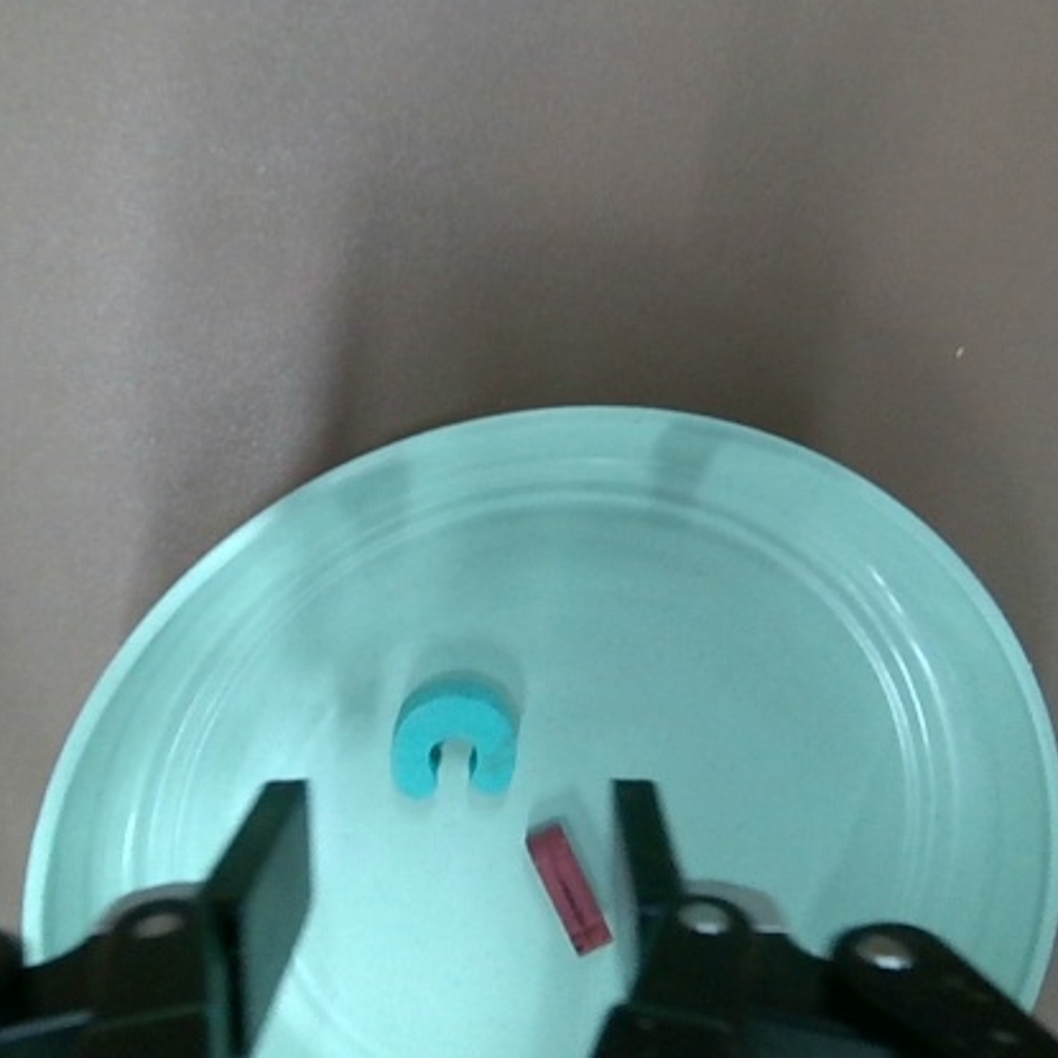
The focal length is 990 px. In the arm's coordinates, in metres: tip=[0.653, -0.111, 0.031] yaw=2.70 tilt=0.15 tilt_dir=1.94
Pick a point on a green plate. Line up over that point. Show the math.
Green plate: pixel (768, 600)
Going straight down, the gripper lands at: (451, 752)
Error right in the picture ≈ 0.063 m
Error up in the picture ≈ 0.026 m
Picture right, in the arm's axes = (cos(yaw), sin(yaw)) = (cos(2.70), sin(2.70)) = (-0.904, 0.427)
Picture up, in the arm's axes = (-sin(yaw), cos(yaw)) = (-0.427, -0.904)
Move = error right × picture right + error up × picture up = 0.063 × (-0.904, 0.427) + 0.026 × (-0.427, -0.904) = (-0.068, 0.003) m
Goal = tip + move = (0.653, -0.111) + (-0.068, 0.003) = (0.585, -0.108) m
Distance to move = √((-0.068)² + 0.003²) = 0.068 m
Lined up already (within 0.02 m)? 0.068 ≥ 0.02, so no
